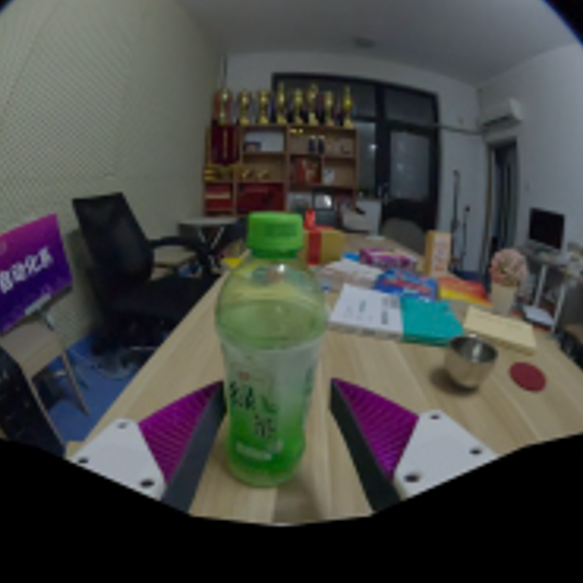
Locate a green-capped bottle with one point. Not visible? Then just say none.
[272, 357]
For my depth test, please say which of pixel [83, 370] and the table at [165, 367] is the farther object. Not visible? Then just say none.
Pixel [83, 370]
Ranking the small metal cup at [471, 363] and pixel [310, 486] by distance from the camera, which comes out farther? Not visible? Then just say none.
The small metal cup at [471, 363]
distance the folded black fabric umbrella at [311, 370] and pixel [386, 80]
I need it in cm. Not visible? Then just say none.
none
